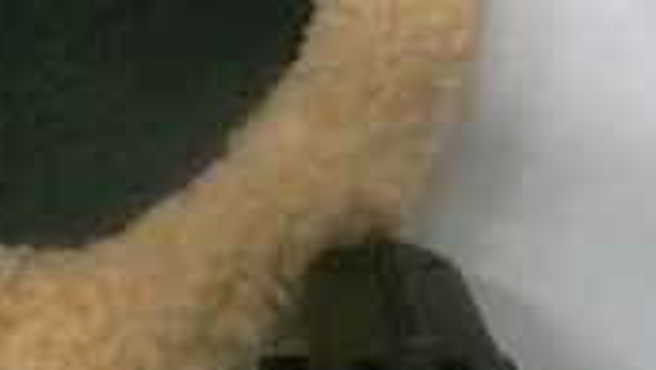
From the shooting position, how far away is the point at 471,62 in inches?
5.29

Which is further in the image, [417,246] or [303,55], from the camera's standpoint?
[303,55]

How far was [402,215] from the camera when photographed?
122 mm

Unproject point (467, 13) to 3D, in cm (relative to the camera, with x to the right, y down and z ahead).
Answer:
(2.1, -2.6, 13.3)

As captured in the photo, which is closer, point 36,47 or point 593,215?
point 593,215

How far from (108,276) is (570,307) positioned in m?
0.069

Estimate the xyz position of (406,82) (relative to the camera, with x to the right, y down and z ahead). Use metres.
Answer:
(0.012, -0.015, 0.128)

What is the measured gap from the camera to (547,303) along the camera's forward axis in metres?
0.127

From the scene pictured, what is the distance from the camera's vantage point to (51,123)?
14.7 cm

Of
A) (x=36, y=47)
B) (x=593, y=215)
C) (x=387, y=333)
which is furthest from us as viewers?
(x=36, y=47)

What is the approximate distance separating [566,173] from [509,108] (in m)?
0.014

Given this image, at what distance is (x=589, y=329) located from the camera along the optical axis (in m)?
0.125

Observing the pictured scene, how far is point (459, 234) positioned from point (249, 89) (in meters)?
0.045

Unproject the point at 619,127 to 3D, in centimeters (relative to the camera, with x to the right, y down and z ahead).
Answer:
(4.8, -0.9, 13.9)

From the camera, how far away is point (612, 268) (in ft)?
0.424

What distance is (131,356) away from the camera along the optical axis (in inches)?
4.18

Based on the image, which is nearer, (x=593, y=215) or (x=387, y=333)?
(x=387, y=333)

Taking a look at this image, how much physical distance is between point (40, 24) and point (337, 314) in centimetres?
9.9

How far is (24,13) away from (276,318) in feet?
0.293

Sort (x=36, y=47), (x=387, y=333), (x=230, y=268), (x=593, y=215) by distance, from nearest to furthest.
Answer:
(x=387, y=333) < (x=230, y=268) < (x=593, y=215) < (x=36, y=47)

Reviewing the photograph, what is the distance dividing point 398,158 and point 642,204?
0.136 feet

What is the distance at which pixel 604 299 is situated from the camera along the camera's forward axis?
127 millimetres

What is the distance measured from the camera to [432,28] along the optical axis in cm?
13.1
